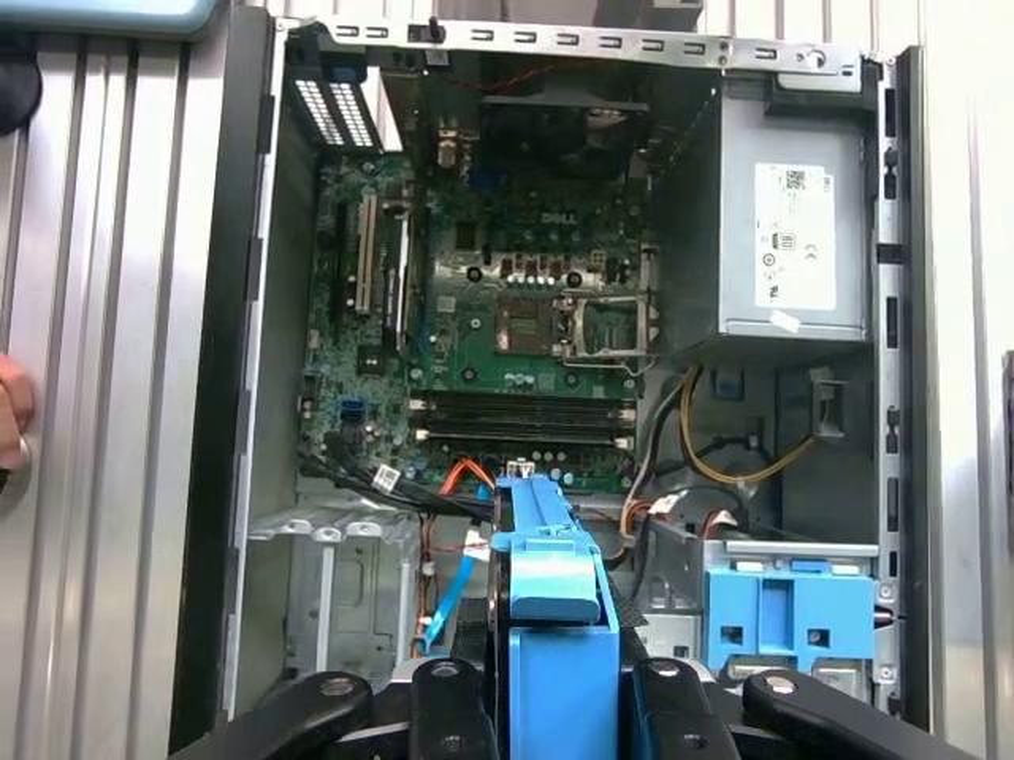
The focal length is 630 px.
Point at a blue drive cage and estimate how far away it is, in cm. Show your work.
Position in the image: (564, 626)
Opposite edges: (510, 622), (615, 614)
Span in pixels = √((615 - 510)² + (622 - 614)²) = 105 px
True span ≈ 2.1 cm
Depth = focal length · true span / span in pixels = 630 · 2.1 / 105 = 12.6 cm
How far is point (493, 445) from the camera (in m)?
0.45
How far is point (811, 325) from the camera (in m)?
0.33
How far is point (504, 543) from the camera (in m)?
0.15
